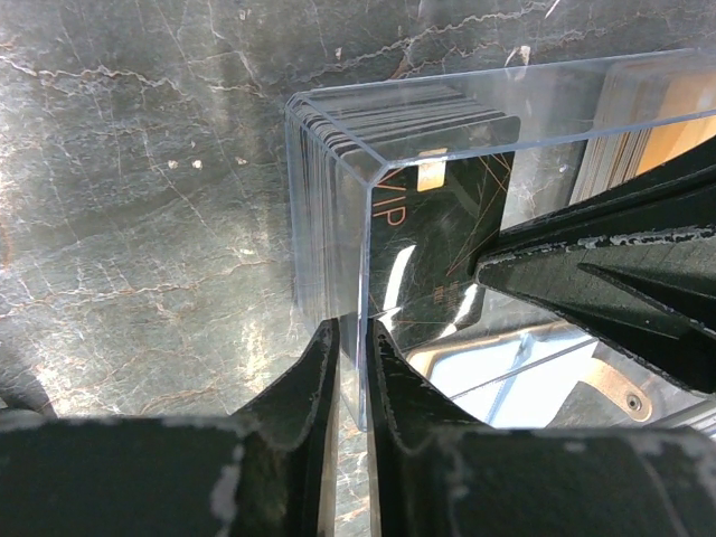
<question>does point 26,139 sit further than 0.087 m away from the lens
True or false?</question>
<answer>true</answer>
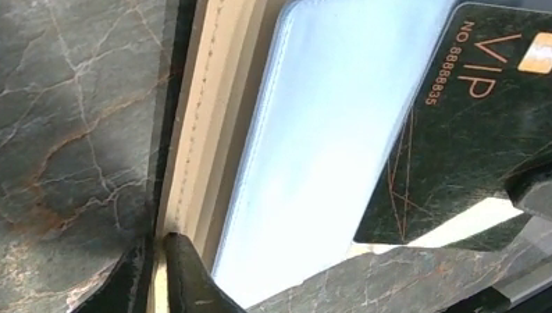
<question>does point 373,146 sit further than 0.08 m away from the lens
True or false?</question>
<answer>true</answer>
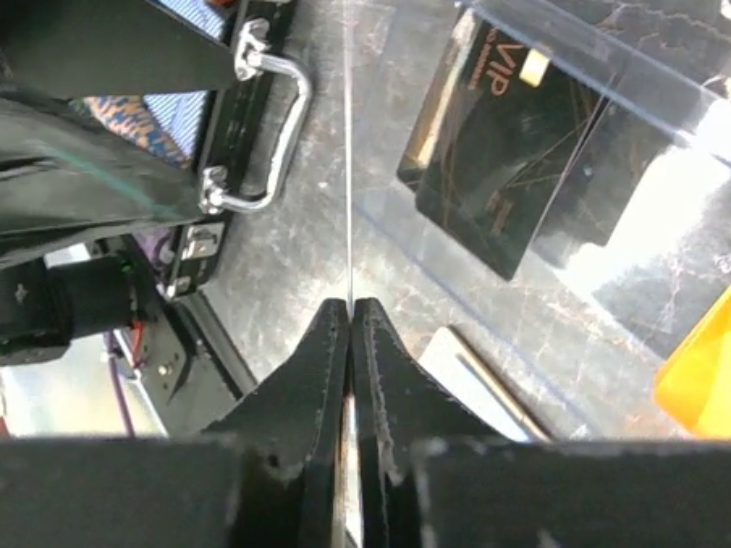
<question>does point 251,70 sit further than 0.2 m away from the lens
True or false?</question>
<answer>true</answer>
